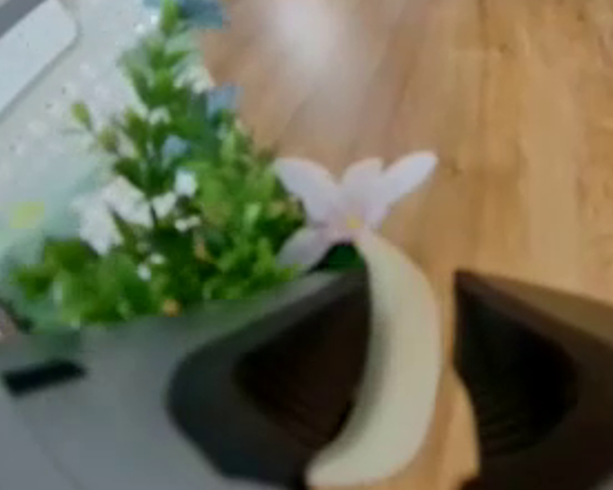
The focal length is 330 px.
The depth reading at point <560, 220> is 17.6 cm.
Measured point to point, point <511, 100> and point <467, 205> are 10.9 cm apart.
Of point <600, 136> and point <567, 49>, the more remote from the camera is point <567, 49>.
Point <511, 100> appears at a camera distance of 22.4 cm.
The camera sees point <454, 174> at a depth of 22.6 cm.
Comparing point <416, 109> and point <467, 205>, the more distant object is point <416, 109>.
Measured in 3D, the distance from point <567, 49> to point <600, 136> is 11.7 cm.
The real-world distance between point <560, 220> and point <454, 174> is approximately 8.3 cm.
